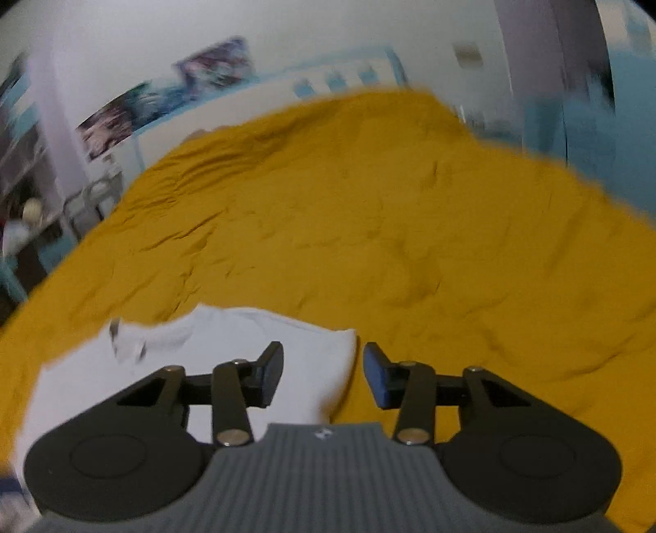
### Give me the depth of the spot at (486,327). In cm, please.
25.9cm

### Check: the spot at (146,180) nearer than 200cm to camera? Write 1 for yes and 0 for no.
1

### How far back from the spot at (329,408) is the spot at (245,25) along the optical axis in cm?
94.4cm

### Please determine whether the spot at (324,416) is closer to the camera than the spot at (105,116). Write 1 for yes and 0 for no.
1

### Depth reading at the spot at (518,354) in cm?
21.8cm

